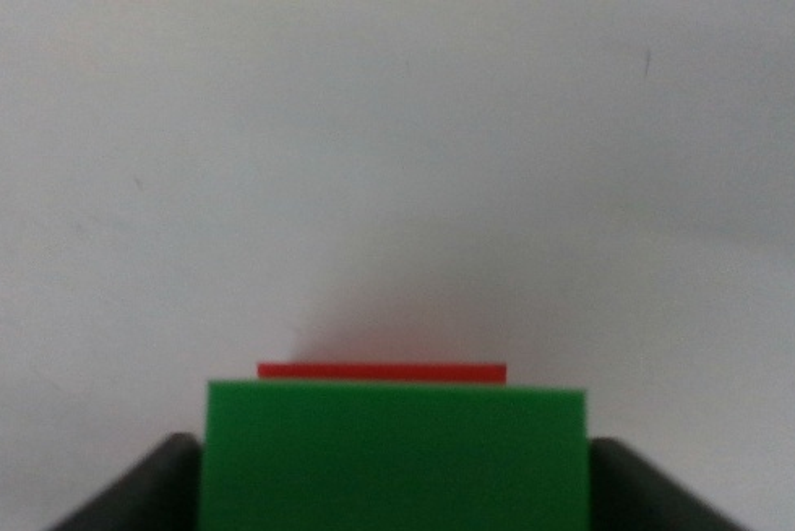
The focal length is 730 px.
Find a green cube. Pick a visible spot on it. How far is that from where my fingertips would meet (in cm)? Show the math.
Where the fingertips would meet: pixel (386, 494), depth ≈ 11.9 cm
Green cube: pixel (382, 484), depth ≈ 9.9 cm
Forward = object depth − fingertip depth = 9.9 − 11.9 = -2.0 cm
Right of the fingertips ≈ -0.2 cm
Down from the fingertips ≈ -0.7 cm
Straight-line distance = √(forward² + right² + down²) = √((-2.0)² + (-0.2)² + (-0.7)²) = 2.1 cm
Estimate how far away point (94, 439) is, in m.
0.19
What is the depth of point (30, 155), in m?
0.20
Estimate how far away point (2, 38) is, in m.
0.21
